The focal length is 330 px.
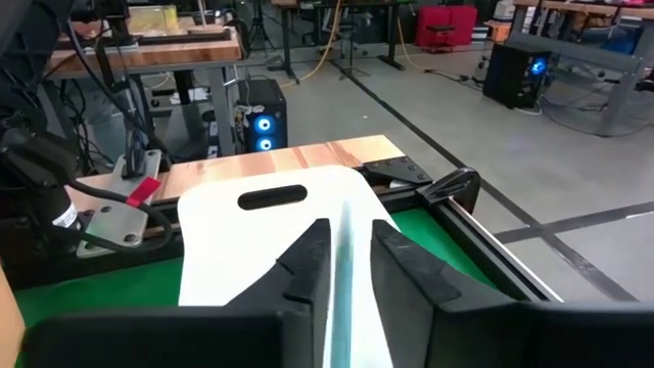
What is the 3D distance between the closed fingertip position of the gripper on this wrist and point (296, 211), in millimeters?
158

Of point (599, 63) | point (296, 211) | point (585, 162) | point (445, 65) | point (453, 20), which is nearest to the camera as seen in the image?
point (296, 211)

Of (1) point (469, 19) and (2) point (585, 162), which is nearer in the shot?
(2) point (585, 162)

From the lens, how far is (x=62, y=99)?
120.9 centimetres

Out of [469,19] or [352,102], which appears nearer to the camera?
[352,102]

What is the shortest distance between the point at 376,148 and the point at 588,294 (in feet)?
4.071

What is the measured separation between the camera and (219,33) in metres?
1.279

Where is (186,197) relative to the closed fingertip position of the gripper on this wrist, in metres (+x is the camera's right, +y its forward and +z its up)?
(-0.114, 0.138, 0.006)

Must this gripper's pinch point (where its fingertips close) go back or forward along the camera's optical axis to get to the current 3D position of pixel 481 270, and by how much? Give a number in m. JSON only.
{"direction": "forward", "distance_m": 0.173}

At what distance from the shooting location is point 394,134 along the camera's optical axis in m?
2.413

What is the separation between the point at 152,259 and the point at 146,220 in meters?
0.042

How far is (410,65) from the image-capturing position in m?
4.051

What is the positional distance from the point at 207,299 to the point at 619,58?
3113 millimetres

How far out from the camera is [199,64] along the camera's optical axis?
1.174 m

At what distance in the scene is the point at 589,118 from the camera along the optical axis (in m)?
2.592

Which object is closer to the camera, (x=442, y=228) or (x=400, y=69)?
(x=442, y=228)

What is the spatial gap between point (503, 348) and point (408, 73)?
13.507 ft

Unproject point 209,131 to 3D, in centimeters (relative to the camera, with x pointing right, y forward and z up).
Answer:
(-72.5, 209.2, 31.2)

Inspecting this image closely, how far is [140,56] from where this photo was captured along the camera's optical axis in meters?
1.085

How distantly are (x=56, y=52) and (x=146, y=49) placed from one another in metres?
0.287

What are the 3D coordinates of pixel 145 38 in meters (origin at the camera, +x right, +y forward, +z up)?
(-0.633, 1.162, 0.503)

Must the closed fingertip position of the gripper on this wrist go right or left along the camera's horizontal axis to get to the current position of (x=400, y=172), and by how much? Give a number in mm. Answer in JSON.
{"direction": "right", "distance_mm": 76}

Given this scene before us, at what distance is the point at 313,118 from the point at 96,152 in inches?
63.82

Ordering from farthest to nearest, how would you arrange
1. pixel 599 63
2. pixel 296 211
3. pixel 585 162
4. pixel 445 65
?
pixel 445 65 → pixel 599 63 → pixel 585 162 → pixel 296 211

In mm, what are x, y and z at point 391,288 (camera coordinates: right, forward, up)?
(17, 84, -27)

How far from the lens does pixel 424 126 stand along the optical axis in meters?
2.524

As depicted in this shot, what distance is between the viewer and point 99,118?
143.1 centimetres
